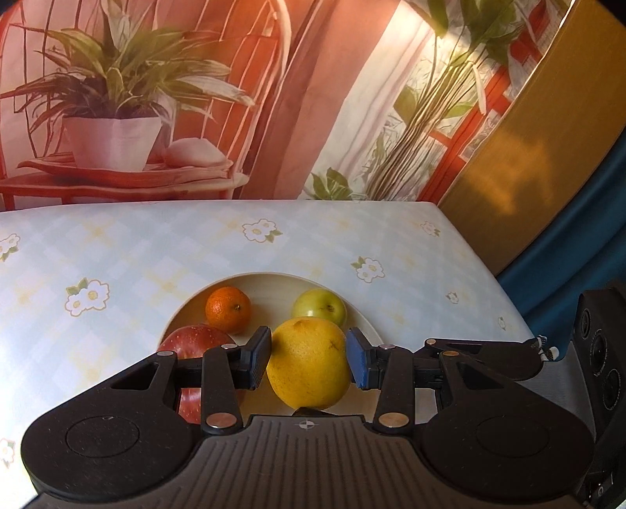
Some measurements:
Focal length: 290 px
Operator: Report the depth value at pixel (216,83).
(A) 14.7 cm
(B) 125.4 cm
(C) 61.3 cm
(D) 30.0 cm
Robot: (D)
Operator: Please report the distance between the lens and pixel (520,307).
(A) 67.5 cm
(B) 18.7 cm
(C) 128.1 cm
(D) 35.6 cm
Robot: (A)
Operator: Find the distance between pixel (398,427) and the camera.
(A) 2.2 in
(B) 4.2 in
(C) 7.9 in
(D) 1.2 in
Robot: (A)
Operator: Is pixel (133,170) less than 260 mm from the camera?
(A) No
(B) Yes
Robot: (A)
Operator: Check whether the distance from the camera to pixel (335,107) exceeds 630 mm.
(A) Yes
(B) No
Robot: (B)
